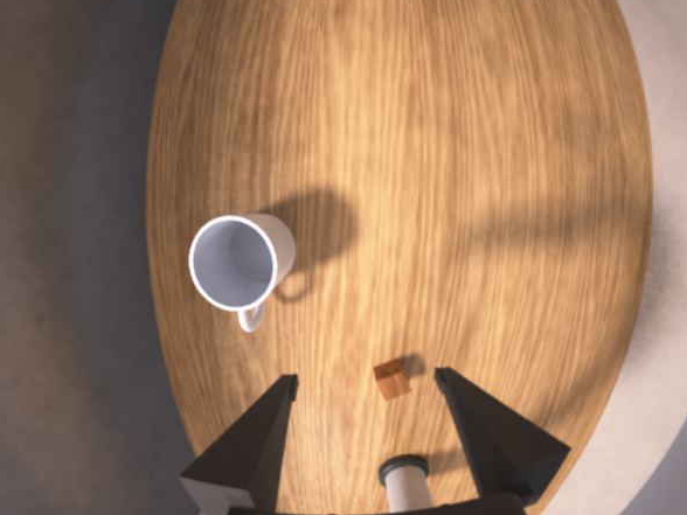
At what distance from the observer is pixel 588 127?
1.017ft

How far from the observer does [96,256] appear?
38.9 centimetres

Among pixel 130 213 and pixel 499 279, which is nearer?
pixel 499 279

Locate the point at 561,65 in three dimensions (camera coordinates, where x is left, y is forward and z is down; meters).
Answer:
(-0.339, 0.294, -0.307)

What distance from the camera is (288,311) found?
0.358m

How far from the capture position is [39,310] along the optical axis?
25.1cm

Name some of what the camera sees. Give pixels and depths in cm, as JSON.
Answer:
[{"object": "mug", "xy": [242, 262], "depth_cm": 34.4}, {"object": "cube", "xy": [391, 380], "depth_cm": 33.5}]

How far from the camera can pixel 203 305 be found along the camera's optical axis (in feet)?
1.175

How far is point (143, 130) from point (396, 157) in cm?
54.8

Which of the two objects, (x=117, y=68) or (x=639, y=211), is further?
(x=117, y=68)

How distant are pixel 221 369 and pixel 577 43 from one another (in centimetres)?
79.0

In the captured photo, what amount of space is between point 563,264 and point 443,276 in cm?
20.3

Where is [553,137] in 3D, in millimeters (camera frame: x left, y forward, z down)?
(-299, 316, -176)

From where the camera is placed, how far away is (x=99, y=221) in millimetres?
394

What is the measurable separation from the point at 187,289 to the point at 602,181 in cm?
64.9

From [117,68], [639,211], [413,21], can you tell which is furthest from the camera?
[117,68]

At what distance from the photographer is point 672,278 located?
279mm

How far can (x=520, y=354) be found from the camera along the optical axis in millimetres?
370
